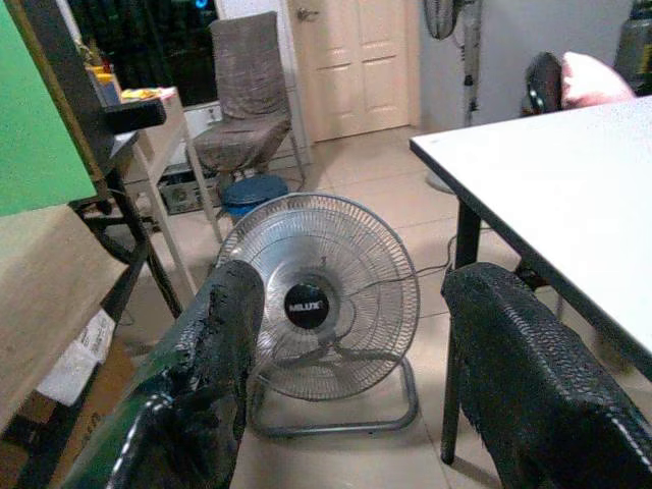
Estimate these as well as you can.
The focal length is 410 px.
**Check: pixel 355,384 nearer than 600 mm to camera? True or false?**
False.

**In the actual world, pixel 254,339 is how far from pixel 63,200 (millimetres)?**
549 mm.

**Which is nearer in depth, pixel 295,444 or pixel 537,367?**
Pixel 537,367.

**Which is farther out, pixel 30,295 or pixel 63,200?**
Pixel 63,200.

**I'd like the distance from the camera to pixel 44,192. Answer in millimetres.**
524 mm.

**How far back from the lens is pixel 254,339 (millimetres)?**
93 mm.

